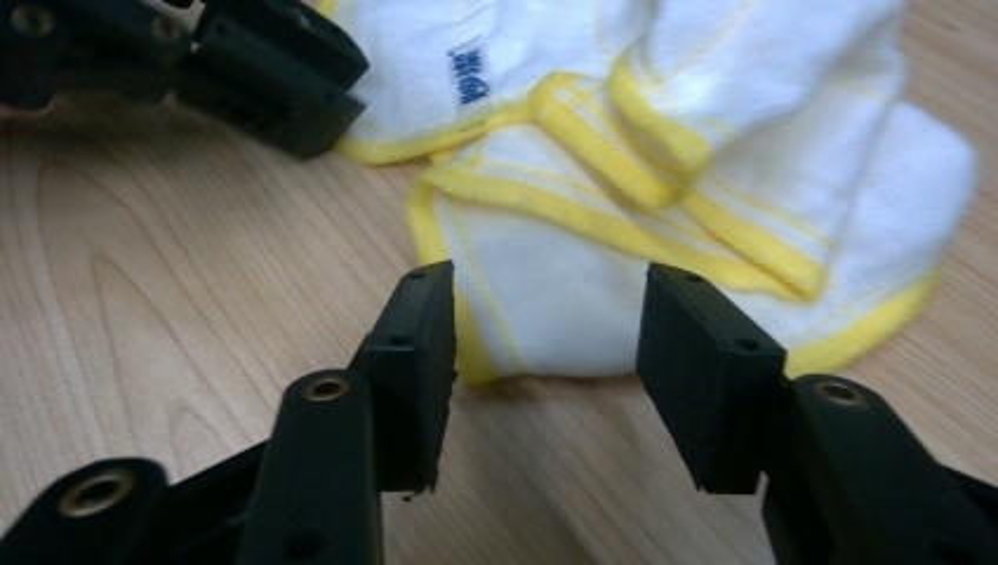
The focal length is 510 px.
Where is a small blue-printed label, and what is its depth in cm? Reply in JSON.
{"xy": [467, 55], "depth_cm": 15.6}
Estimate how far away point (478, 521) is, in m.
0.105
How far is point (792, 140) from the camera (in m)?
0.124
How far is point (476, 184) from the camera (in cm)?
12.6
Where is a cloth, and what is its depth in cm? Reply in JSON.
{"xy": [695, 135], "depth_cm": 11.6}
